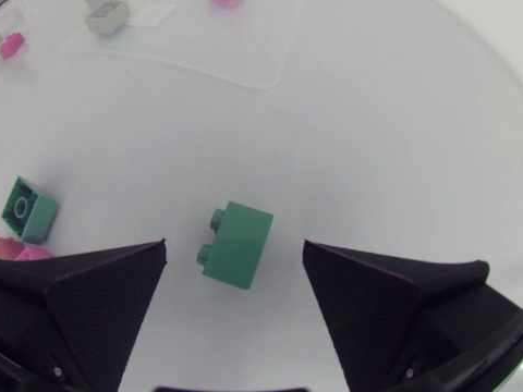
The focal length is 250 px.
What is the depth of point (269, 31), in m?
0.18
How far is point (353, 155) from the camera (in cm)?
14.0
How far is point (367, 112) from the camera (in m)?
0.15
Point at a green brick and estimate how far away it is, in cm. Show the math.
Position in the image: (229, 257)
Endpoints: (221, 280), (246, 207)
Span in pixels = √((246 − 221)² + (280 − 207)²) = 77 px
True span ≈ 3.1 cm
Depth = focal length × true span / span in pixels = 250 × 3.1 / 77 = 10.1 cm
